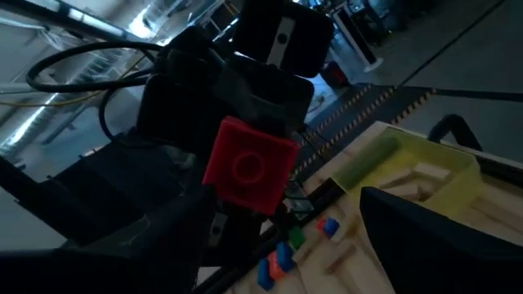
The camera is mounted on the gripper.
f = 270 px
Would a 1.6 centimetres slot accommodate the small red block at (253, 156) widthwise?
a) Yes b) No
b

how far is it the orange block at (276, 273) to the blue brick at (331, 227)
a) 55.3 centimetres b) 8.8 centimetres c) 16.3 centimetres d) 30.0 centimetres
c

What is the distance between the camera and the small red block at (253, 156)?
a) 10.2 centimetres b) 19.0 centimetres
a

